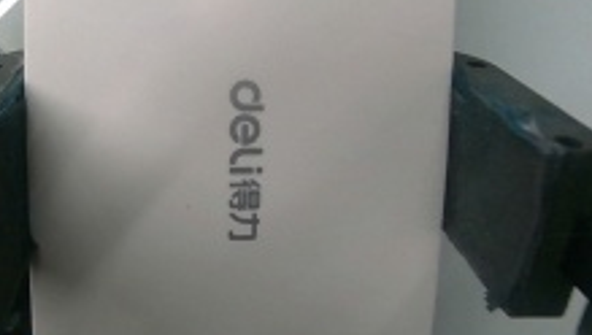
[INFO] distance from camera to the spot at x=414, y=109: 0.101 m
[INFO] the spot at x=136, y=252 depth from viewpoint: 0.096 m
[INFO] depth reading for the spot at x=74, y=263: 0.094 m
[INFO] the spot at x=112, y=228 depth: 0.094 m
